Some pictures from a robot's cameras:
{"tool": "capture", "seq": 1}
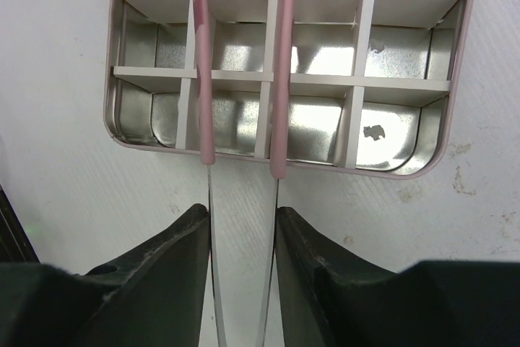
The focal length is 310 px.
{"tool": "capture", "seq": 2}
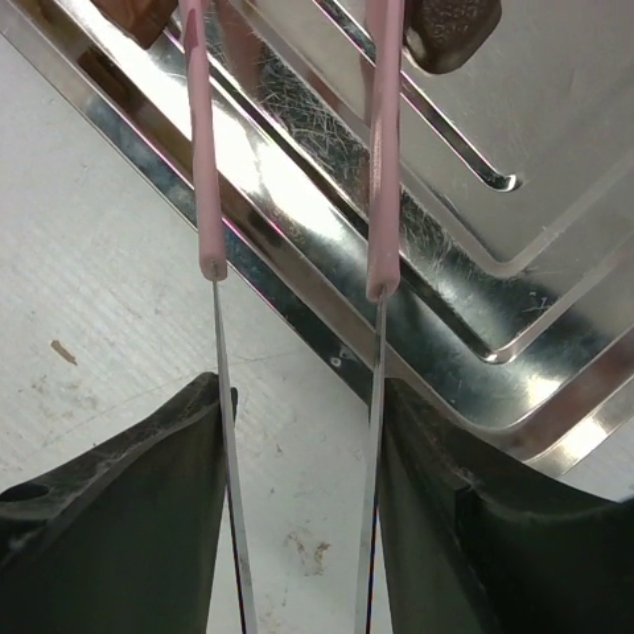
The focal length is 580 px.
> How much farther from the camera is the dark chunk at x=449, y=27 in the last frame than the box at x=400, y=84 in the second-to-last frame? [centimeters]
3.5cm
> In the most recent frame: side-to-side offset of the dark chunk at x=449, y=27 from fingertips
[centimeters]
4.8cm to the right
